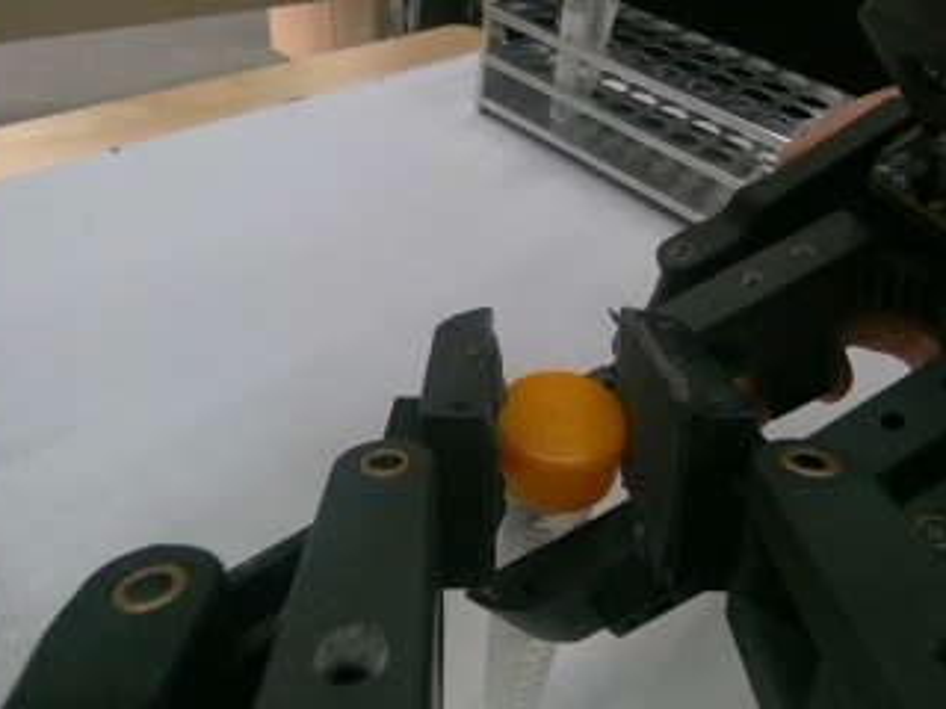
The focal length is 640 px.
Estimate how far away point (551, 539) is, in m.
0.098
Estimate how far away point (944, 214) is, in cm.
10.3
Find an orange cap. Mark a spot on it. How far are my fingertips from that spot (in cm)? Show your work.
Where the fingertips would meet: pixel (547, 365), depth ≈ 11.2 cm
Orange cap: pixel (563, 420), depth ≈ 9.5 cm
Ahead = object depth - fingertip depth = 9.5 - 11.2 = -1.7 cm
Right of the fingertips ≈ 0.1 cm
Down from the fingertips ≈ 0.8 cm
Straight-line distance = √(ahead² + right² + down²) = √((-1.7)² + 0.1² + 0.8²) = 1.9 cm
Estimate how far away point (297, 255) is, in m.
0.325
